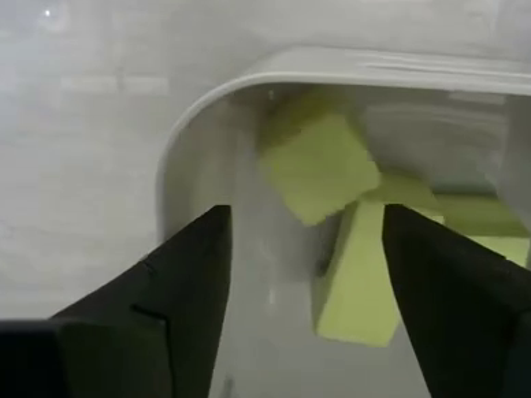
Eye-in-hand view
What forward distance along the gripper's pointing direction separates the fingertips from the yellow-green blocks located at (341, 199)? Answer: Around 3.3 cm.
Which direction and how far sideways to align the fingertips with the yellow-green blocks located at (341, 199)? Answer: Right 1.0 cm.
